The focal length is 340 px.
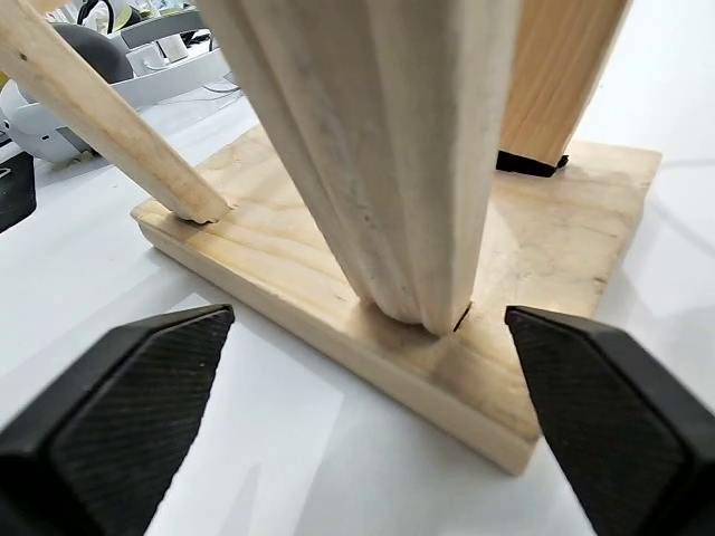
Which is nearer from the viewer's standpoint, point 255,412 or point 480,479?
point 480,479

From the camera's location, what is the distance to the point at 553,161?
0.490ft

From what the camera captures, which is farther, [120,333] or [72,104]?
[72,104]

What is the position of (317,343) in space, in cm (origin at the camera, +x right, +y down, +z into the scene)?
(-2.0, 2.1, 14.2)

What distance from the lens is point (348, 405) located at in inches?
5.00

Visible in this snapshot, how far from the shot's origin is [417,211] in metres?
0.060

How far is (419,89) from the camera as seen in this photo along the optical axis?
0.044 m

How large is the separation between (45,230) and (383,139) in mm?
368

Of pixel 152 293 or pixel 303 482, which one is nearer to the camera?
pixel 303 482

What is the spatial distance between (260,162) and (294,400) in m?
0.166

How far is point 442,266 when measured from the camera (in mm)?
75

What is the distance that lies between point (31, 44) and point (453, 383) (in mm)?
188

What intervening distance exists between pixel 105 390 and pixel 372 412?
8.7 centimetres

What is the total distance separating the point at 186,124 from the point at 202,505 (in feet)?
1.320

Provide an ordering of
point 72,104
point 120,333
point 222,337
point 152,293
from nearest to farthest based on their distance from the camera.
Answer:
1. point 120,333
2. point 222,337
3. point 72,104
4. point 152,293

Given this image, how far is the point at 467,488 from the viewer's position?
0.102 metres

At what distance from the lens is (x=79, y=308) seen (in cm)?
20.5

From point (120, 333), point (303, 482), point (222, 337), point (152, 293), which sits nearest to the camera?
point (120, 333)

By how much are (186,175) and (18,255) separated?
0.213m

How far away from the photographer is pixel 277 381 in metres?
0.141

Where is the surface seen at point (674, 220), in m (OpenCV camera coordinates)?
(0.137, -0.032, 0.149)

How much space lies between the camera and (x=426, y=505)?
0.101 meters

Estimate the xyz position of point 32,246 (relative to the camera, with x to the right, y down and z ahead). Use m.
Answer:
(-0.272, -0.038, 0.275)
